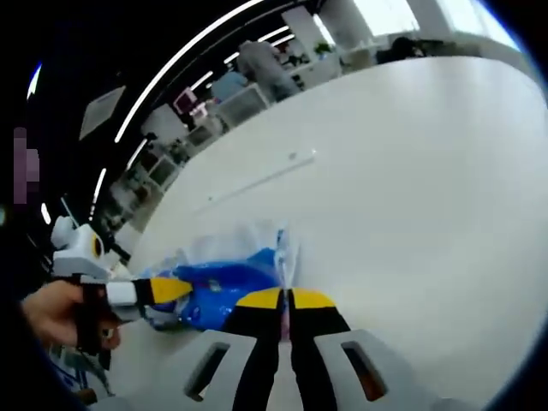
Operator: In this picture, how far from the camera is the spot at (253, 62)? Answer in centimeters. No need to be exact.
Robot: 170 centimeters.
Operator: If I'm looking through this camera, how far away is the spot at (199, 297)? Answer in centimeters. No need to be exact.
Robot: 16 centimeters.
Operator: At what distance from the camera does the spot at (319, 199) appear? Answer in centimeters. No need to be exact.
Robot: 21 centimeters.
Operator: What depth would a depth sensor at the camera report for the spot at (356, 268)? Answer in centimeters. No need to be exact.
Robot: 13 centimeters.
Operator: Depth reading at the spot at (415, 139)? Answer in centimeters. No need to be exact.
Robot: 18 centimeters.
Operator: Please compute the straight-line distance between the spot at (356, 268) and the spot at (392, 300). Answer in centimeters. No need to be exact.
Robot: 4 centimeters.
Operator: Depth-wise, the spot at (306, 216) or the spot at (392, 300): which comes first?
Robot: The spot at (392, 300).
